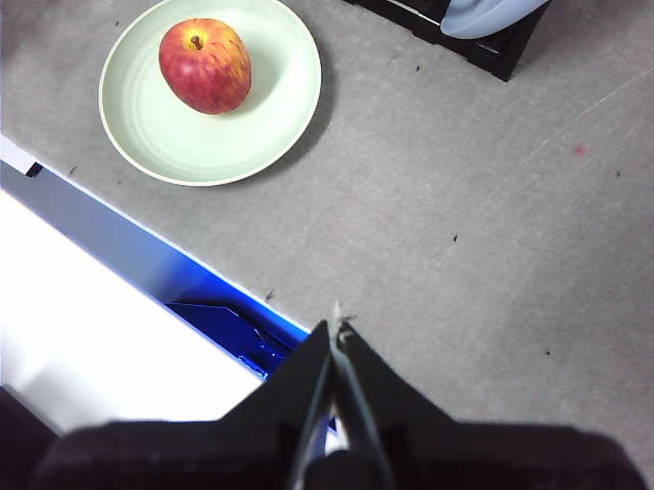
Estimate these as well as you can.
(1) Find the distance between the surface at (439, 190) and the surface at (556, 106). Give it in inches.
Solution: 5 in
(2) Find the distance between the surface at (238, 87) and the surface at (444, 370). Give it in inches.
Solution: 11 in
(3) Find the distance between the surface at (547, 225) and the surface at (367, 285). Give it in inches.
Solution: 6 in
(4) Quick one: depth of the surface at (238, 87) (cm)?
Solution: 39 cm
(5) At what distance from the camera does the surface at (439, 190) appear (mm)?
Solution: 396 mm
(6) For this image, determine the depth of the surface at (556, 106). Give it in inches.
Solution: 16 in
